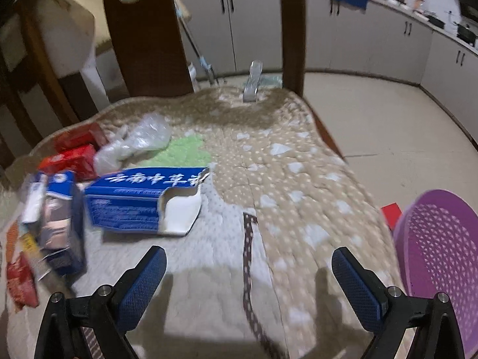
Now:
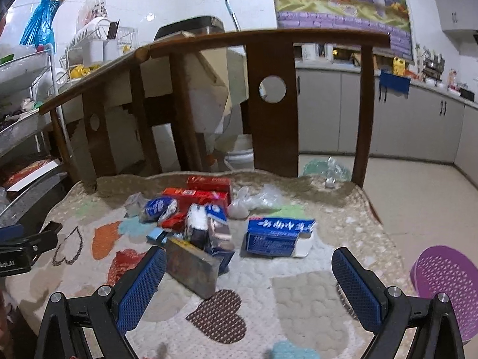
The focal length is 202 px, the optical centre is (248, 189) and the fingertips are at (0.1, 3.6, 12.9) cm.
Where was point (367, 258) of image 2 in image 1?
[312, 229]
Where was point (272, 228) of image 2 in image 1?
[123, 183]
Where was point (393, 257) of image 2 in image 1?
[366, 224]
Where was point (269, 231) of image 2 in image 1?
[115, 188]
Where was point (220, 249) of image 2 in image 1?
[49, 249]
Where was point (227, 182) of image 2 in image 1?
[88, 129]
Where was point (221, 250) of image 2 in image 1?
[50, 251]
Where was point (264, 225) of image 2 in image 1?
[113, 182]
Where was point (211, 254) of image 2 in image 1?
[43, 257]
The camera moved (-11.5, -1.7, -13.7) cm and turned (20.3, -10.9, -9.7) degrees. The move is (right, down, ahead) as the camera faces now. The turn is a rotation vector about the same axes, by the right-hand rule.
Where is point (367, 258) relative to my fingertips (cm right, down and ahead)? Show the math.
In image 1: (312, 229)
Lens distortion: too large to triangulate
Estimated depth ≈ 25.2 cm
Right of the camera ≈ 17.8 cm
Down from the camera ≈ 10.4 cm
From the fingertips = (right, down, depth) - fingertips = (17.8, 10.4, 25.2) - (0.1, 3.6, 12.9) = (17.7, 6.8, 12.3) cm
Would closing now pinch that exact spot? no
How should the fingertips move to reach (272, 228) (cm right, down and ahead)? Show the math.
In image 1: (123, 183)
Lens distortion: too large to triangulate
Estimated depth ≈ 28.6 cm
Right of the camera = (x - centre x) · depth / focal length = (272 - 248) · 28.6 / 202 = 3.4 cm
Down from the camera = (y - centre y) · depth / focal length = (228 - 189) · 28.6 / 202 = 5.5 cm
From the fingertips = (right, down, depth) - fingertips = (3.4, 5.5, 28.6) - (0.1, 3.6, 12.9) = (3.3, 1.9, 15.7) cm
Would closing now pinch that exact spot? no
